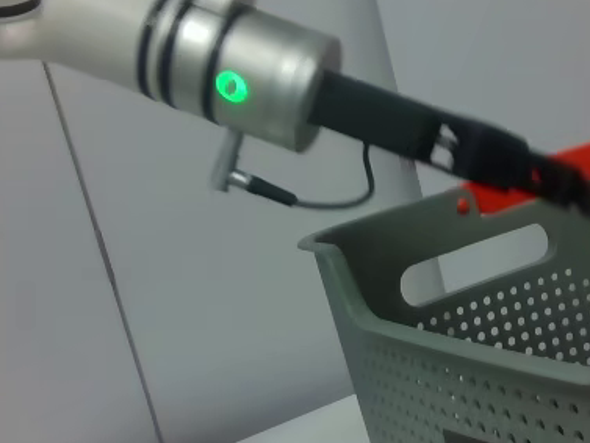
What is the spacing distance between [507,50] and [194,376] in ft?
1.31

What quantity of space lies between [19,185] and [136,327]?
161mm

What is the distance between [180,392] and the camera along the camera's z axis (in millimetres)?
871

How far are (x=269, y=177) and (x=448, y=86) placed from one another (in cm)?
18.4

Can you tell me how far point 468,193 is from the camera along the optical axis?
599 mm

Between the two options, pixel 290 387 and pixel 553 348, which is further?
pixel 290 387

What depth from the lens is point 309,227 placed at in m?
0.91

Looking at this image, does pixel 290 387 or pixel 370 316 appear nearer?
pixel 370 316

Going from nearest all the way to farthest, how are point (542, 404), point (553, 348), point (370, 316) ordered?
point (542, 404) → point (370, 316) → point (553, 348)

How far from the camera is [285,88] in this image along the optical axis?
42.9 cm

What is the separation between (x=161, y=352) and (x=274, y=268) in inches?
5.15

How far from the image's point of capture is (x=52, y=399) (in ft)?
2.72

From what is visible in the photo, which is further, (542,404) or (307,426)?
(307,426)

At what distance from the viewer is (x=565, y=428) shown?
333 millimetres

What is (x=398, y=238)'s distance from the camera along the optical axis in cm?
57.6

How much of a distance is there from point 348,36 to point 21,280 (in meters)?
0.37

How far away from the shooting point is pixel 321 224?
909mm

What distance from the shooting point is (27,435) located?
82.4 cm

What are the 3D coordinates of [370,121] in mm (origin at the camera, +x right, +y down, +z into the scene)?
(34, -46, 432)

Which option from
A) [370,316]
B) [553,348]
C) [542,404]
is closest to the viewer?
[542,404]

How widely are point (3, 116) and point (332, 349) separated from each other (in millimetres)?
369

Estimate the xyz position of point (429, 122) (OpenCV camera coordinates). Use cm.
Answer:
(6.1, -4.4, 42.7)

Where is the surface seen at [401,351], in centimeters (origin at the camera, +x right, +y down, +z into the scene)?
(4.9, 6.0, 43.4)
